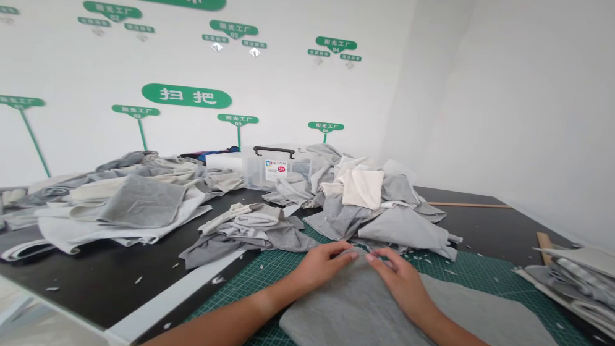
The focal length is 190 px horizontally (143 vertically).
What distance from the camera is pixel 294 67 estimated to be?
1521 millimetres

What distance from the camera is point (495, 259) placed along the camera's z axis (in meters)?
0.472

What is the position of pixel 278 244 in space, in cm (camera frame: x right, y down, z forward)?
(-7.0, 23.9, 48.4)

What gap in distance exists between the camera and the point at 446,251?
45.7 cm

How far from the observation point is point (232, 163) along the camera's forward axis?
1.176 meters

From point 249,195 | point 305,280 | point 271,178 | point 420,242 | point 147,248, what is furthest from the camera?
point 249,195

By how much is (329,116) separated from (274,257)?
1570 mm

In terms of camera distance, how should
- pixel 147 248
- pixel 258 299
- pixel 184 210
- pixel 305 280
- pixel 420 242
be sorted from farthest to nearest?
pixel 184 210 → pixel 147 248 → pixel 420 242 → pixel 305 280 → pixel 258 299

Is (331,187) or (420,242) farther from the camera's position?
(331,187)

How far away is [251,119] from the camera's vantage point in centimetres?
175.7

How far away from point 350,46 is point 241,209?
1.759 m

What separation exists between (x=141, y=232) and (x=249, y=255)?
303 millimetres

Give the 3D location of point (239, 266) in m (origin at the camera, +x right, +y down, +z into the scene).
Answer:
(-0.148, 0.277, 0.432)

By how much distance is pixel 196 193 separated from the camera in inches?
31.14

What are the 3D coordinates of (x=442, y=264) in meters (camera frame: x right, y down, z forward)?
(0.341, 0.308, 0.440)

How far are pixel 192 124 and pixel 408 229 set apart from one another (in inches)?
79.37

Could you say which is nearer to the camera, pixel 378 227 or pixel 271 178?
pixel 378 227

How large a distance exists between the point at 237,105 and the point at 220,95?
15.6cm

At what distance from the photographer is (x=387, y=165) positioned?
68.4 centimetres

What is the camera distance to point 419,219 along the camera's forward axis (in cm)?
51.2

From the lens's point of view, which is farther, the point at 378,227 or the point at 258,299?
the point at 378,227

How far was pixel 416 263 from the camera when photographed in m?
0.447

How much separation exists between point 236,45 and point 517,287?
7.062ft
